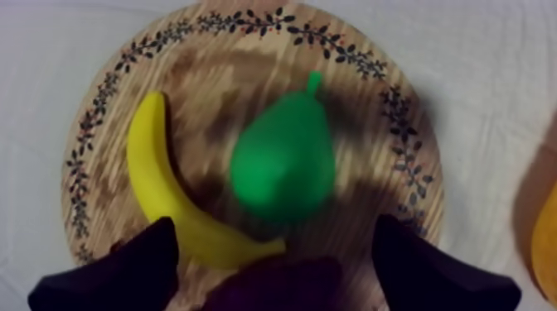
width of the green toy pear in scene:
6 cm.
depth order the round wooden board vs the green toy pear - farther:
The round wooden board.
